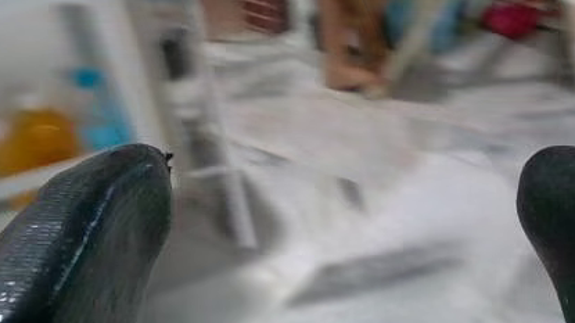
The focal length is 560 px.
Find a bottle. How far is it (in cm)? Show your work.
Position in the image: (45, 133)
Opposite edges: (13, 134), (71, 120)
Apparent span = sqrt((71 - 13)^2 + (134 - 120)^2) = 60 px
Actual span ≈ 8.8 cm
Depth = focal length * actual span / apparent span = 560 * 8.8 / 60 = 82.1 cm
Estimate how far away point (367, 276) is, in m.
1.053
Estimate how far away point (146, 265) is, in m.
0.085
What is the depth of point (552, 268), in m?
0.093
